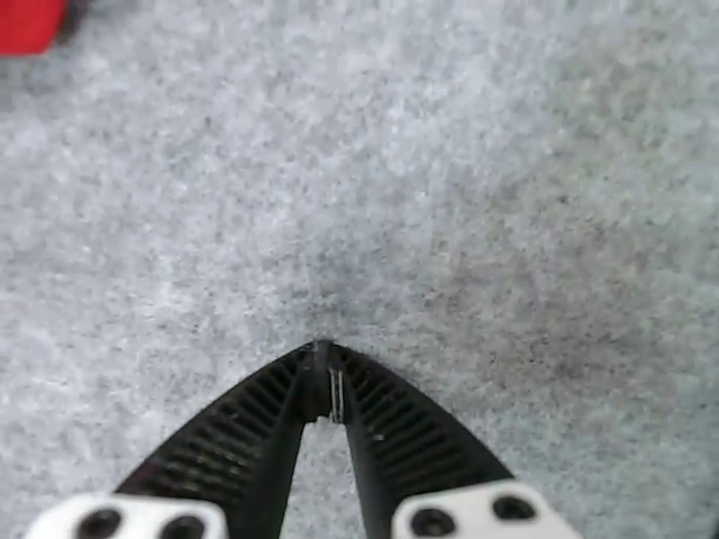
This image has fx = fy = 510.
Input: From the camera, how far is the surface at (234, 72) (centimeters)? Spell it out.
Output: ten centimetres
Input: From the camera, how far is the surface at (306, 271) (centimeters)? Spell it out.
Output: eleven centimetres
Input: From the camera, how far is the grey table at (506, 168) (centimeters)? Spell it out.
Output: eleven centimetres
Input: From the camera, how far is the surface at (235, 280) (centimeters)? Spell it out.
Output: eleven centimetres
